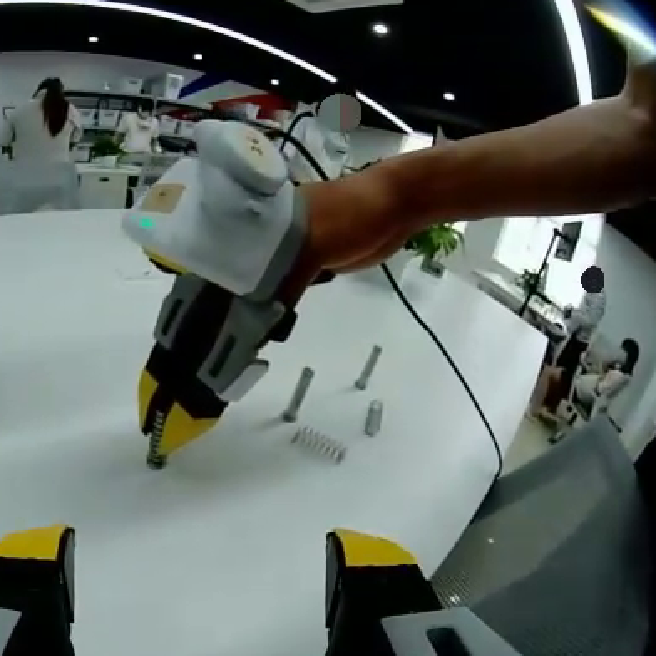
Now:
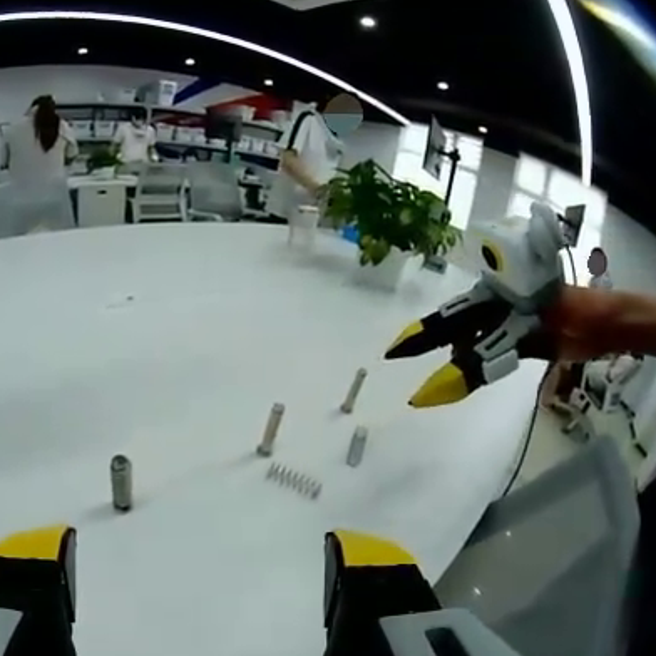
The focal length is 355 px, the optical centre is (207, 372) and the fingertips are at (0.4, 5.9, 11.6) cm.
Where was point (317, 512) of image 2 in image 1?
[340, 475]
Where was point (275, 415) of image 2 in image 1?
[304, 379]
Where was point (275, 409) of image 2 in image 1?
[305, 373]
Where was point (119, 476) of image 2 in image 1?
[158, 426]
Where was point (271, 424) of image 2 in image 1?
[300, 388]
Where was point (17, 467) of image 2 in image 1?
[32, 425]
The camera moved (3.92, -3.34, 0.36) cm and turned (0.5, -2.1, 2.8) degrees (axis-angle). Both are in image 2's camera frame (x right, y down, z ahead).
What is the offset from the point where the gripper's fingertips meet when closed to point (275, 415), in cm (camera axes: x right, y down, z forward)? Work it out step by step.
Match in image 1: (304, 379)
Lens distortion: small
Corrected for the turn = (304, 379) rotated by (-0.5, 2.1, -2.8) degrees = (318, 377)
Disparity in x = 318 - 275 = 43 px
Pixels from centre = 318 - 207 = 111 px
Depth = (focal length · move right - pixels from centre · move ahead) / disparity = (355 · 3.92 - 111 · 0.36) / 43 = (1391.6 - 39.96) / 43 = 1351.64 / 43 = 31.4 cm
Right of the camera = (x - centre x) · depth / focal length = (275 - 207) · 31.4 / 355 = 6.0 cm
Down from the camera = (y - centre y) · depth / focal length = (415 - 372) · 31.4 / 355 = 3.8 cm
From the fingertips = (right, down, depth) - fingertips = (6.0, 3.8, 31.4) - (0.4, 5.9, 11.6) = (5.6, -2.1, 19.8) cm
Would the fingertips close on that exact spot? no
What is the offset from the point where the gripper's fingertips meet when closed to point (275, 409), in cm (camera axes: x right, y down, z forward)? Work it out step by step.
Match in image 1: (305, 373)
Lens distortion: small
Corrected for the turn = (305, 373) rotated by (-0.5, 2.1, -2.8) degrees = (319, 371)
Disparity in x = 319 - 275 = 44 px
Pixels from centre = 319 - 207 = 112 px
Depth = (focal length · move right - pixels from centre · move ahead) / disparity = (355 · 3.92 - 112 · 0.36) / 44 = (1391.6 - 40.32) / 44 = 1351.28 / 44 = 30.7 cm
Right of the camera = (x - centre x) · depth / focal length = (275 - 207) · 30.7 / 355 = 5.9 cm
Down from the camera = (y - centre y) · depth / focal length = (409 - 372) · 30.7 / 355 = 3.2 cm
From the fingertips = (right, down, depth) - fingertips = (5.9, 3.2, 30.7) - (0.4, 5.9, 11.6) = (5.5, -2.7, 19.1) cm
Would the fingertips close on that exact spot? no
